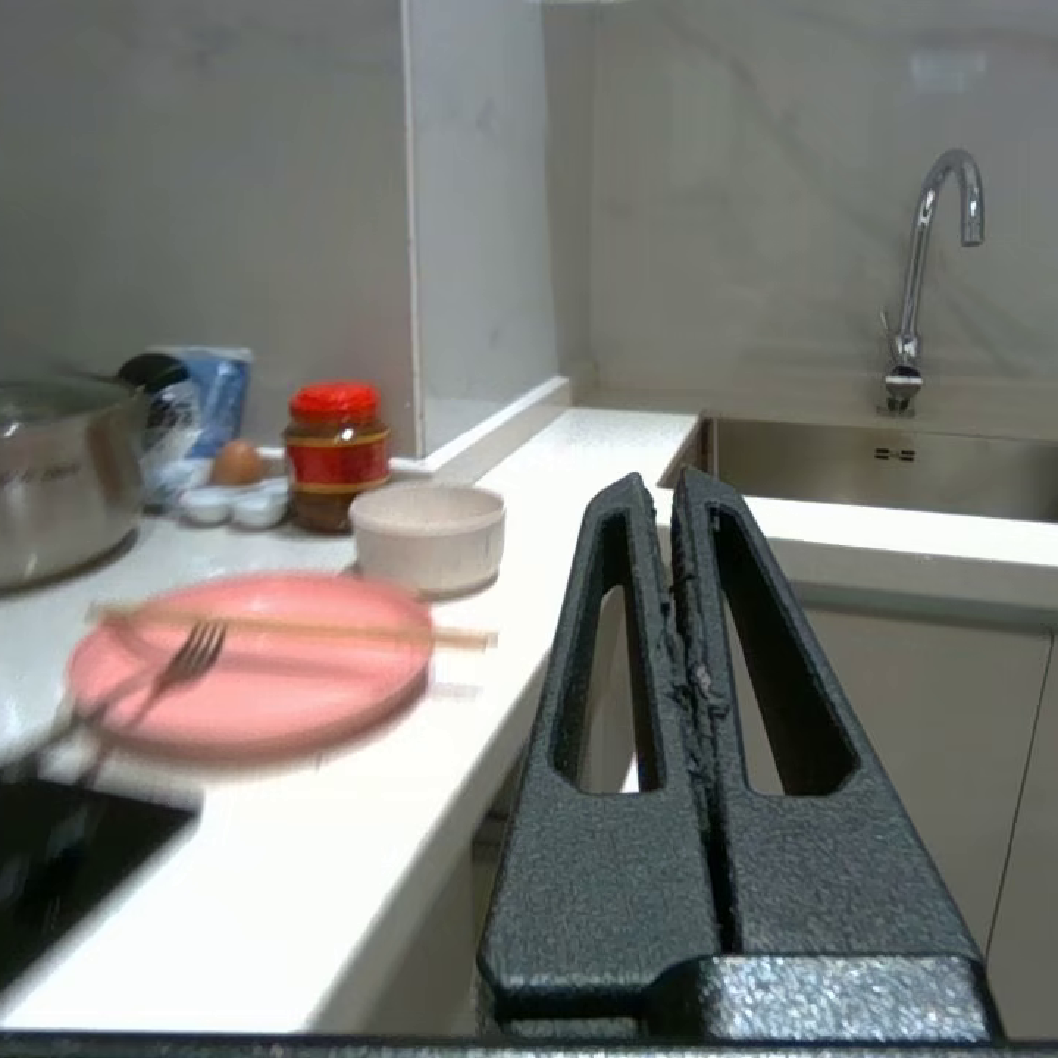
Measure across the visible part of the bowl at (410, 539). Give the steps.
Physical size ≈ 10.8 cm
Edges: (354, 539), (504, 539)
Size in pixels = 504 − 354 = 150 px
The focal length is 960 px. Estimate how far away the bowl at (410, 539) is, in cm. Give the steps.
Depth = focal length × physical size / size in pixels = 960 × 10.8 / 150 = 69.1 cm
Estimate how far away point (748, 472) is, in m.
1.329
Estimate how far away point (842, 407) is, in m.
1.342
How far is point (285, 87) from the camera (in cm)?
77.2
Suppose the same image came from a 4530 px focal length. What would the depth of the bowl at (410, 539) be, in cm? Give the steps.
Depth = focal length × physical size / size in pixels = 4530 × 10.8 / 150 = 326.2 cm
